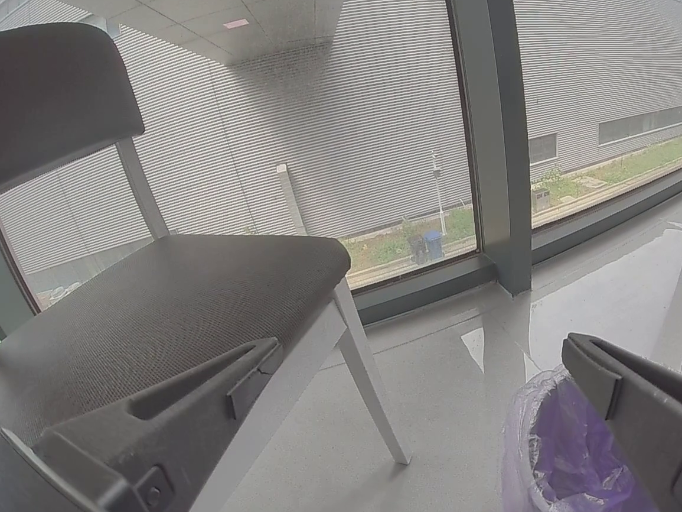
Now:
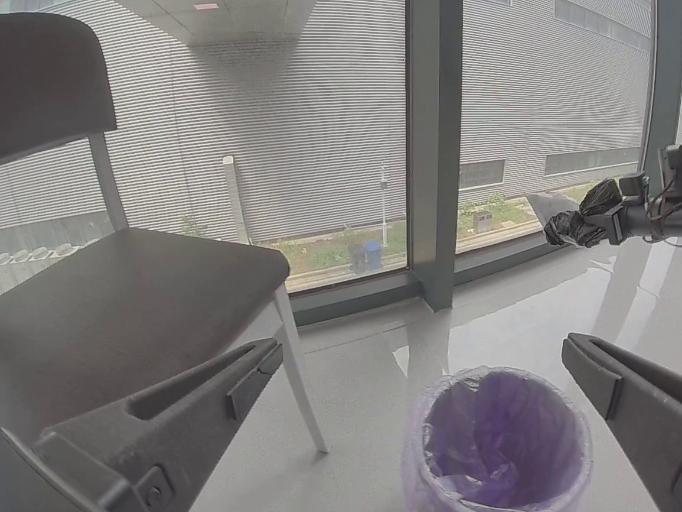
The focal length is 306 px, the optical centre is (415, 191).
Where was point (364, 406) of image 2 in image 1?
[446, 409]
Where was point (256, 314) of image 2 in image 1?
[315, 316]
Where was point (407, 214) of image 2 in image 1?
[472, 192]
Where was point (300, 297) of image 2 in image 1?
[365, 293]
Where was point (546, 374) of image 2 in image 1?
[646, 356]
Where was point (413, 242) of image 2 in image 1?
[482, 223]
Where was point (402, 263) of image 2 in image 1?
[469, 247]
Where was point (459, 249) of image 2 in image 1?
[531, 225]
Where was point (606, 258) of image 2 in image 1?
out of view
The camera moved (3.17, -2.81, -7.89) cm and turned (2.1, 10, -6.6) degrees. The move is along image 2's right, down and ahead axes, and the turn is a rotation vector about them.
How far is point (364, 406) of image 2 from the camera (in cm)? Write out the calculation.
Same point in image 1: (446, 409)
Lens distortion: too large to triangulate
Estimated depth ≈ 56.6 cm
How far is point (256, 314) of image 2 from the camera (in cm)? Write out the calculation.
Same point in image 1: (315, 316)
Lens distortion: too large to triangulate
Estimated depth ≈ 27.7 cm
